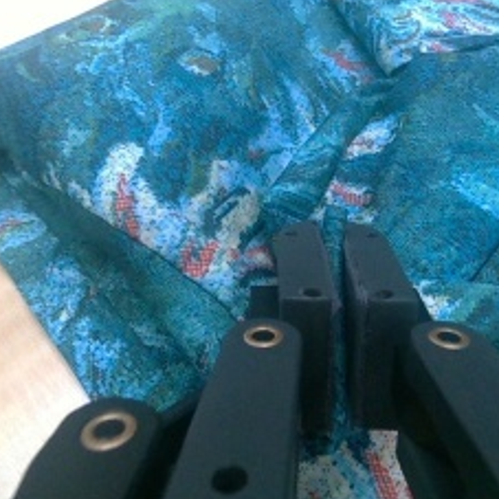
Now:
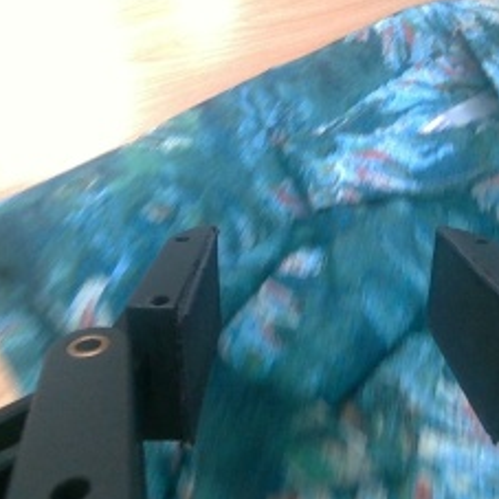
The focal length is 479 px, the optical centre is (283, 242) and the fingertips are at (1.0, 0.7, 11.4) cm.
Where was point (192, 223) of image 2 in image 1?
[243, 82]
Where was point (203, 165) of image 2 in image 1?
[248, 11]
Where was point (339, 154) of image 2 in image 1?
[415, 0]
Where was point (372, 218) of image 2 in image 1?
[464, 76]
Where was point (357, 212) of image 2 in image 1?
[444, 66]
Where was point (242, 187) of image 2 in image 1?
[294, 48]
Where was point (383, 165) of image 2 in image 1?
[474, 10]
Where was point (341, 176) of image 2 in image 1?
[421, 25]
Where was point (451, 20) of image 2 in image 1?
out of view
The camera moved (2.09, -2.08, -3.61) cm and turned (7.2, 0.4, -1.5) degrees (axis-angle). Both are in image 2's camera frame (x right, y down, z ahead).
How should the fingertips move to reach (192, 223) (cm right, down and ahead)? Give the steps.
In image 1: (243, 82)
Lens distortion: small
With the camera's turn undone = (243, 82) rotated by (-7.2, -0.4, 1.5) degrees = (244, 145)
Shift in y = 145 − 223 = -78 px
Pixels from centre = 145 − 242 = -97 px
Depth = (focal length × move down − pixels from centre × move ahead) / shift = (479 × (-2.08) − (-97) × (-3.61)) / (-78) = (-996.32 − 350.17) / (-78) = -1346.49 / (-78) = 17.3 cm
Right of the camera = (x − centre x) × depth / focal length = (192 − 283) × 17.3 / 479 = -3.3 cm
Down from the camera = (y − centre y) × depth / focal length = (223 − 242) × 17.3 / 479 = -0.7 cm
Offset = (right, down, depth) − fingertips = (-3.3, -0.7, 17.3) − (1.0, 0.7, 11.4) = (-4.3, -1.4, 5.9) cm
If I closed now, would that point be between the fingertips? no
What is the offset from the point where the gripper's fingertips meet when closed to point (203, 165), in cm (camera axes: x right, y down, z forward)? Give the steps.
In image 1: (248, 11)
Lens distortion: small
With the camera's turn undone = (248, 11) rotated by (-7.2, -0.4, 1.5) degrees = (251, 80)
Shift in y = 80 − 165 = -85 px
Pixels from centre = 80 − 242 = -162 px
Depth = (focal length × move down − pixels from centre × move ahead) / shift = (479 × (-2.08) − (-162) × (-3.61)) / (-85) = (-996.32 − 584.82) / (-85) = -1581.14 / (-85) = 18.6 cm
Right of the camera = (x − centre x) × depth / focal length = (203 − 283) × 18.6 / 479 = -3.1 cm
Down from the camera = (y − centre y) × depth / focal length = (165 − 242) × 18.6 / 479 = -3.0 cm
Offset = (right, down, depth) − fingertips = (-3.1, -3.0, 18.6) − (1.0, 0.7, 11.4) = (-4.1, -3.7, 7.2) cm
If I closed now, would that point be between the fingertips? no
